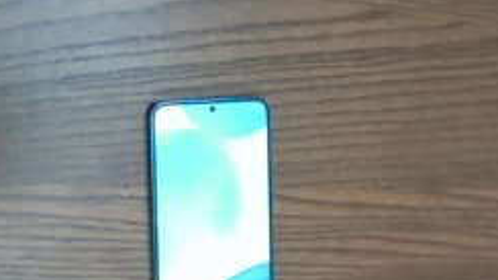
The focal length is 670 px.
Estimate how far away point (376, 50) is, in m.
0.443
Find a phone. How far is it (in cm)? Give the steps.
Location: (211, 158)
Edges: (153, 236), (270, 232)
Apparent span = √((270 - 153)² + (236 - 232)²) = 117 px
Real span ≈ 7.3 cm
Distance = focal length · real span / apparent span = 670 · 7.3 / 117 = 41.8 cm
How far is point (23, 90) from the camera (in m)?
0.360
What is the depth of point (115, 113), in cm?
37.9
